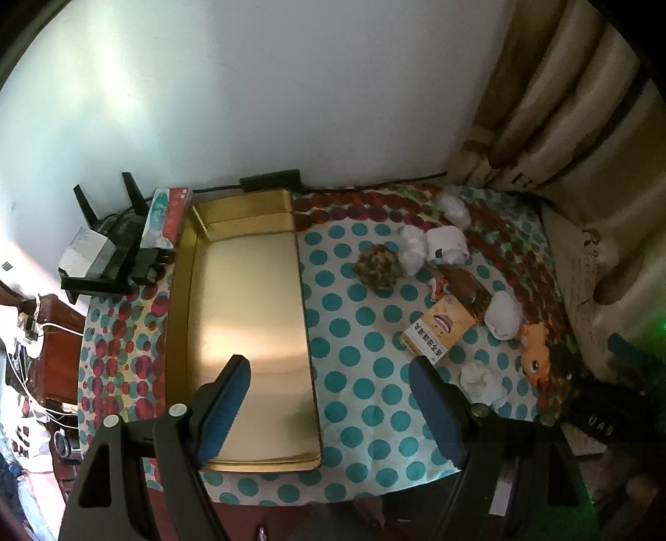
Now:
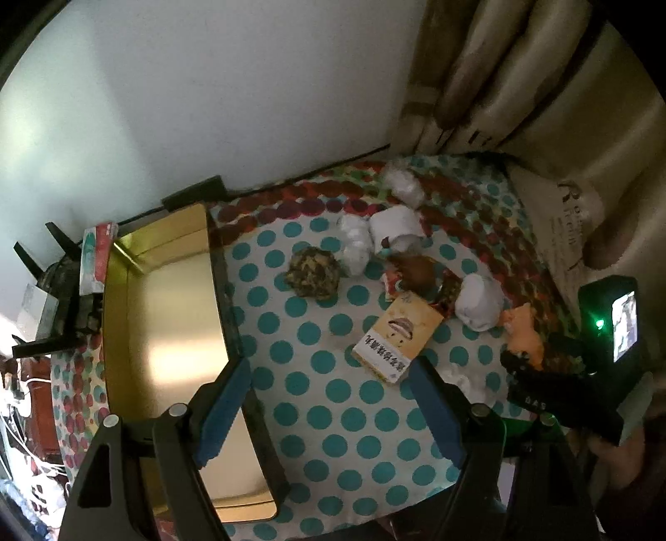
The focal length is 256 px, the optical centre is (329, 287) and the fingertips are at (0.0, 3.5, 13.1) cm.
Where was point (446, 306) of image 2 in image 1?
[477, 313]
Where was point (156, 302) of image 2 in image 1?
[222, 269]
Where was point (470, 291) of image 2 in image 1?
[497, 306]
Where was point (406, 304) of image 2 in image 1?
[449, 304]
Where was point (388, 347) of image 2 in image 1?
[431, 335]
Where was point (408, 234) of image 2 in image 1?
[457, 250]
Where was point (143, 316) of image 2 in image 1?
[207, 279]
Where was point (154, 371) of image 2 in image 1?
[212, 330]
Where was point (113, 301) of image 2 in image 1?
[182, 260]
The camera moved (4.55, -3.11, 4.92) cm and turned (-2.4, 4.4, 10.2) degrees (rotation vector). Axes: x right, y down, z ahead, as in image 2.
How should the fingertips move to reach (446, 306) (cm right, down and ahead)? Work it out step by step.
Same point in image 1: (477, 313)
Lens distortion: too large to triangulate
Estimated depth ≈ 25.9 cm
Right of the camera ≈ 12.9 cm
Down from the camera ≈ 2.0 cm
From the fingertips = (right, down, depth) − fingertips = (12.9, 2.0, 25.9) − (0.0, 3.5, 13.1) = (12.9, -1.5, 12.8) cm
Between the fingers? no
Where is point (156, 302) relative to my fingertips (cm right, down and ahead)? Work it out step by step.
Same point in image 1: (222, 269)
Lens distortion: too large to triangulate
Estimated depth ≈ 26.4 cm
Right of the camera ≈ -21.4 cm
Down from the camera ≈ 1.8 cm
From the fingertips = (right, down, depth) − fingertips = (-21.4, 1.8, 26.4) − (0.0, 3.5, 13.1) = (-21.4, -1.7, 13.3) cm
Between the fingers? no
